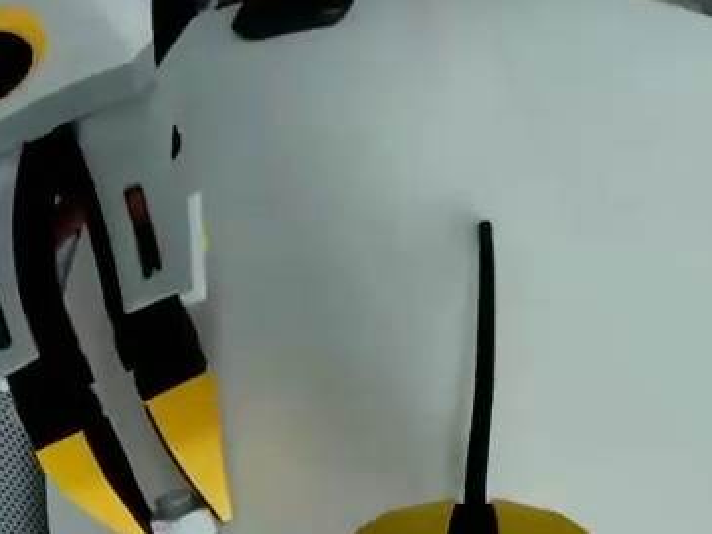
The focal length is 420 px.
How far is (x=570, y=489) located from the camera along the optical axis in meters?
0.11

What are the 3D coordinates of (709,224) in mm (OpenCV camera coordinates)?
(179, -27, 159)

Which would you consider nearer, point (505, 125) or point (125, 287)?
point (125, 287)

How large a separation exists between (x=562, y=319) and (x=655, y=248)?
6.6 centimetres

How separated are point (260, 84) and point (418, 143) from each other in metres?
0.13

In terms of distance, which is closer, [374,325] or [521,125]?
[374,325]

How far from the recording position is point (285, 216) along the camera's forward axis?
0.623 ft

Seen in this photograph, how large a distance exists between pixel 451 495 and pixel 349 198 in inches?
5.16

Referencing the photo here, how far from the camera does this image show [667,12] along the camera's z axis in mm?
315

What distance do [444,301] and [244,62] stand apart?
24.1cm

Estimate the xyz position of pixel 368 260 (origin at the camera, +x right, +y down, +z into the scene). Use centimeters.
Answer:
(0.5, -0.3, 17.1)

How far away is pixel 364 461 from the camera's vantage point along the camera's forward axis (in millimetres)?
129

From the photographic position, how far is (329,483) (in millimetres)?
126

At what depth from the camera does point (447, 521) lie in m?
0.08

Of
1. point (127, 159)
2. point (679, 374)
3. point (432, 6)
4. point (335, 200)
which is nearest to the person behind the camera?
point (127, 159)

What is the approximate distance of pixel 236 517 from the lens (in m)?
0.12

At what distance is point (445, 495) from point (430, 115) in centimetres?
18.6

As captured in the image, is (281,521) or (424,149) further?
(424,149)

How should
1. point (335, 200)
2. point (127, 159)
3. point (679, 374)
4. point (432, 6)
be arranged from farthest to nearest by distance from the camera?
point (432, 6), point (335, 200), point (679, 374), point (127, 159)

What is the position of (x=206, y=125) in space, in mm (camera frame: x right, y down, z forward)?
(-97, -87, 241)

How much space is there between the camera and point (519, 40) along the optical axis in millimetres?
263

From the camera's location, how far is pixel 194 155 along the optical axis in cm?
22.6

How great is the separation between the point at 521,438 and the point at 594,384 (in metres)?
0.04
